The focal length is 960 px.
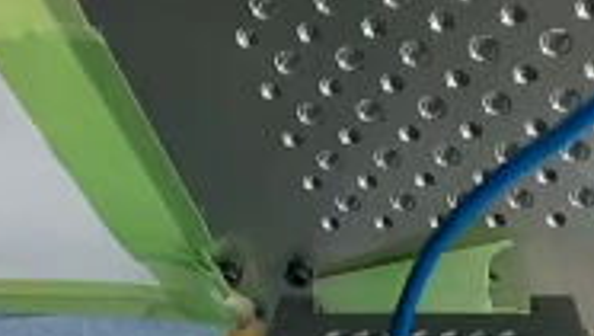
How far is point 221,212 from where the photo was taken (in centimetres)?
36.2

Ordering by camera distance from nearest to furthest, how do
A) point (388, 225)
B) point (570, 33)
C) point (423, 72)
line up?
point (570, 33)
point (423, 72)
point (388, 225)

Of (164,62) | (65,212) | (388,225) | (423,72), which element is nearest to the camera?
(423,72)

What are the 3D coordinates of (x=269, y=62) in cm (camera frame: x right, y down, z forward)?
(-0.8, -3.2, 30.0)

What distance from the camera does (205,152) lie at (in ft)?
1.114

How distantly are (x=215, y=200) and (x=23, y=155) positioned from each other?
7.4 centimetres

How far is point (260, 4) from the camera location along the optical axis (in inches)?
11.35

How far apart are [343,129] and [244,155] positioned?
1.59 inches

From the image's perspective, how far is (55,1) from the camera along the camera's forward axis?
30.9cm

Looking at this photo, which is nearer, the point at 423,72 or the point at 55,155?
the point at 423,72

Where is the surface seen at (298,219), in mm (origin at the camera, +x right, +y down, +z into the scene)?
(1, 19, 352)

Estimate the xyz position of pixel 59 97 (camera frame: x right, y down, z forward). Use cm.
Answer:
(-8.0, -2.3, 34.1)

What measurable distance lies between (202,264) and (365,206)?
86mm

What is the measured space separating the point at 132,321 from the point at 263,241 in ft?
0.373

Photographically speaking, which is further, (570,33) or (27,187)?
(27,187)

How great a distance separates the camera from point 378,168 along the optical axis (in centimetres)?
32.0

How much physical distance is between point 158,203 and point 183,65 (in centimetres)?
7.4

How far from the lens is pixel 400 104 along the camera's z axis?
0.974ft

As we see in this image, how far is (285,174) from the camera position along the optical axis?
0.336 meters

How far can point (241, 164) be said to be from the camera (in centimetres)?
33.9

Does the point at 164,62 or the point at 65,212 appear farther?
the point at 65,212

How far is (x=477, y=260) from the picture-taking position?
0.337 meters
